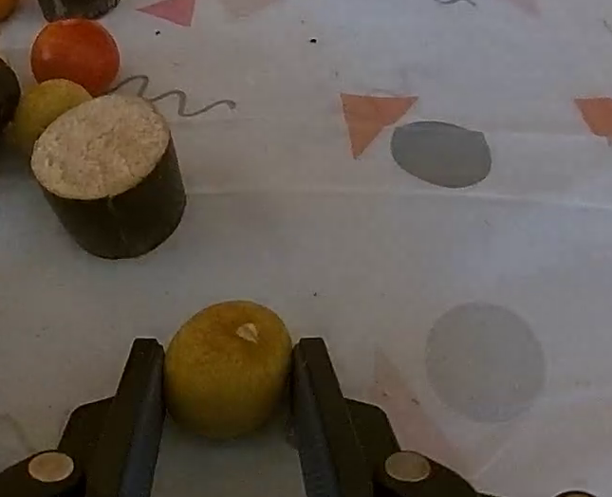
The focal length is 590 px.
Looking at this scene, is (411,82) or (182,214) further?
(411,82)

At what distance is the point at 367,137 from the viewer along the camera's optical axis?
0.171 meters

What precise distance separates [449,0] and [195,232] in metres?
0.146

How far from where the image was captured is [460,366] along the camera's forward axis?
5.14 inches

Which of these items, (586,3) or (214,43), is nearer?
(214,43)

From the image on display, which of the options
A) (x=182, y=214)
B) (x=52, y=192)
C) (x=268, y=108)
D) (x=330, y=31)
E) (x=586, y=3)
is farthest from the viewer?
(x=586, y=3)

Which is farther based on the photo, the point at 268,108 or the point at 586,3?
the point at 586,3

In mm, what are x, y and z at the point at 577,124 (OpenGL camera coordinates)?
(93, 39, -179)

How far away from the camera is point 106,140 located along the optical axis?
0.132 meters

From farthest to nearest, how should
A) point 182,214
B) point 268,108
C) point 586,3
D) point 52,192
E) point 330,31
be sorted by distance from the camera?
point 586,3
point 330,31
point 268,108
point 182,214
point 52,192

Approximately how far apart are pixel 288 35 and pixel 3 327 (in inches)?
5.40

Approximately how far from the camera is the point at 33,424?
115 millimetres

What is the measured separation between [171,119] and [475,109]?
0.318 ft

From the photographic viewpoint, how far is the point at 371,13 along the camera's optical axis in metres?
0.207

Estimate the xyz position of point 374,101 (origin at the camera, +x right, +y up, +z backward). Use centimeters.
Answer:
(2.2, 4.6, -18.0)

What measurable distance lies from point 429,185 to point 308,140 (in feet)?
0.123

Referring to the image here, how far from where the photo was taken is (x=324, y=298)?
0.139 metres

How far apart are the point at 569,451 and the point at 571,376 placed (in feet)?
0.063

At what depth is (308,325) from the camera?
0.135 meters

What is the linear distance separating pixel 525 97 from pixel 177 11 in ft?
0.433

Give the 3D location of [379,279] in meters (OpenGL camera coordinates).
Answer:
(0.018, -0.008, -0.143)

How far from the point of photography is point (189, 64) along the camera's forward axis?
0.617 feet

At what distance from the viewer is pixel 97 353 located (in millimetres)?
127
